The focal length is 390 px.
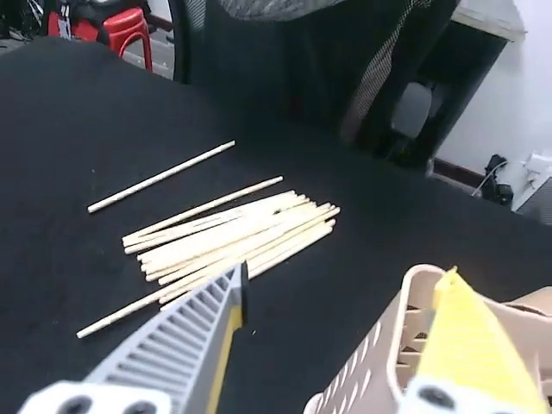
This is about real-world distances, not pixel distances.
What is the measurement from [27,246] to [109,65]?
360 millimetres

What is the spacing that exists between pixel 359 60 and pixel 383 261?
35.2cm

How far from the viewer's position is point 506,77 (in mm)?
1413

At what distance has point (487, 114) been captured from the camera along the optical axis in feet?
4.960

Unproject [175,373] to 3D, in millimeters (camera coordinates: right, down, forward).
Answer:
(-22, 37, 86)

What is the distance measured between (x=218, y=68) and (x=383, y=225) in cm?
43.4

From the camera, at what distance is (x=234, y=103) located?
605 mm

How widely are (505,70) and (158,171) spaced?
4.674ft

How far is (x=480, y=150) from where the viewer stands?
1602mm

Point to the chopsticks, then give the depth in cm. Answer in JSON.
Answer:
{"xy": [234, 238], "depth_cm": 40.2}

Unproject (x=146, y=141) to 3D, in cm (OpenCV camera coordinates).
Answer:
(-16.3, -8.3, 49.3)

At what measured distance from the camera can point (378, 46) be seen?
1.958 feet

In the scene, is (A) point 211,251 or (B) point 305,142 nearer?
(A) point 211,251

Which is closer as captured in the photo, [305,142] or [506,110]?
[305,142]

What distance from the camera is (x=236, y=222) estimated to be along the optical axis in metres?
0.421

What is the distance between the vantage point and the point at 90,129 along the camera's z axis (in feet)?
1.598

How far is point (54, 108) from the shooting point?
503 mm

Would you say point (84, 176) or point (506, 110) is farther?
point (506, 110)
